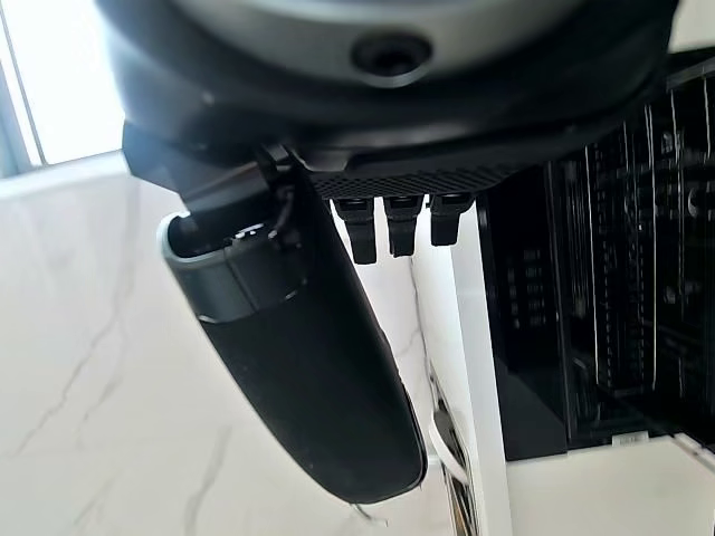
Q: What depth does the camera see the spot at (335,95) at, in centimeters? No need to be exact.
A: ~4 cm
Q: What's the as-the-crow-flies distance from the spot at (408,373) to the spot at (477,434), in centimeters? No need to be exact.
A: ~54 cm
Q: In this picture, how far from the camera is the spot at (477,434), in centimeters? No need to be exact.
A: ~47 cm
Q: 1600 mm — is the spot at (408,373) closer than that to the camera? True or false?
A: True
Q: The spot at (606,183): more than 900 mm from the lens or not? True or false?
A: False
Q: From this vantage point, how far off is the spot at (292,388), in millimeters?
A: ~69 mm
